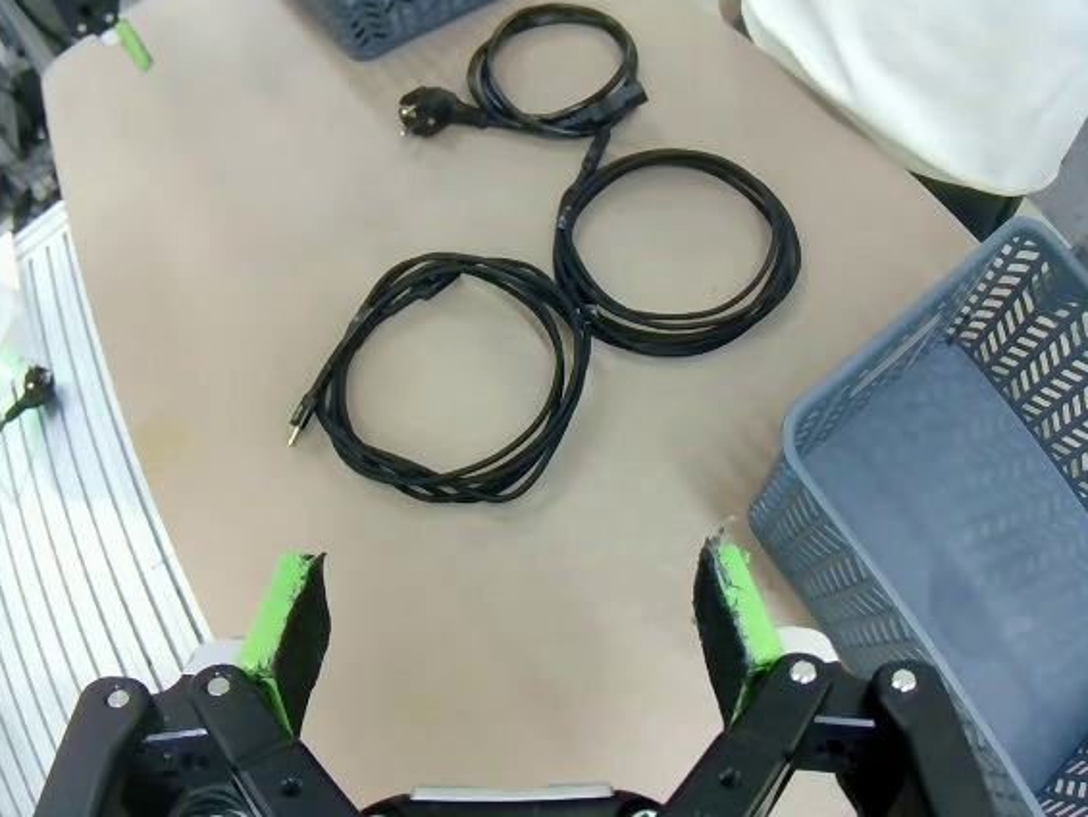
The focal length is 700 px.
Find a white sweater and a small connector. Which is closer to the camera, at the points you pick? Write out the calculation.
White sweater: at (956, 18), depth: about 36.3 cm
Small connector: at (426, 108), depth: about 50.6 cm
Comparison: 36.3 < 50.6
Closer to the camera: white sweater
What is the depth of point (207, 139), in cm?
56.1
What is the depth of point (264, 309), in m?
0.478
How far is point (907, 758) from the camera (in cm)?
7.8
